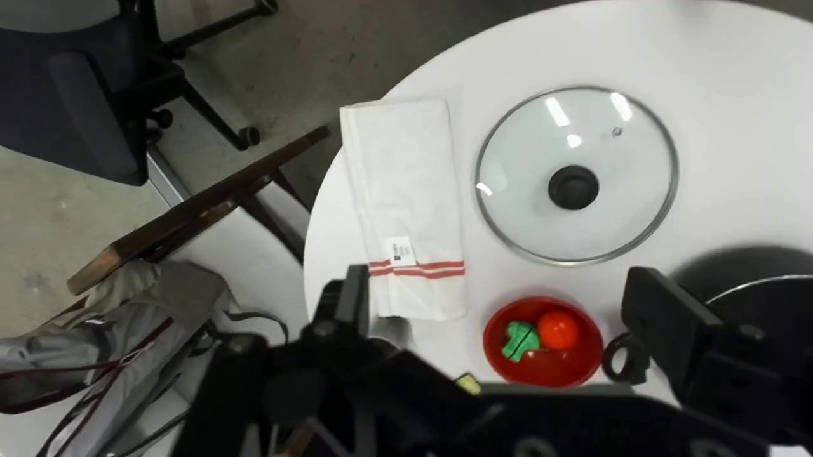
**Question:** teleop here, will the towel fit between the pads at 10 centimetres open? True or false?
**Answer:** False

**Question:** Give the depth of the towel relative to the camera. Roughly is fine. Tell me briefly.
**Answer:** About 63 centimetres from the camera.

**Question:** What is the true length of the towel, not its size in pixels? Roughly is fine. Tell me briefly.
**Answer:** It comes to about 33 centimetres.

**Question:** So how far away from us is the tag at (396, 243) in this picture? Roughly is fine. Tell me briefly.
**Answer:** Close to 71 centimetres.

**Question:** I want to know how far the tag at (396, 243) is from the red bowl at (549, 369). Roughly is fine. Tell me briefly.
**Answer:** Around 30 centimetres.

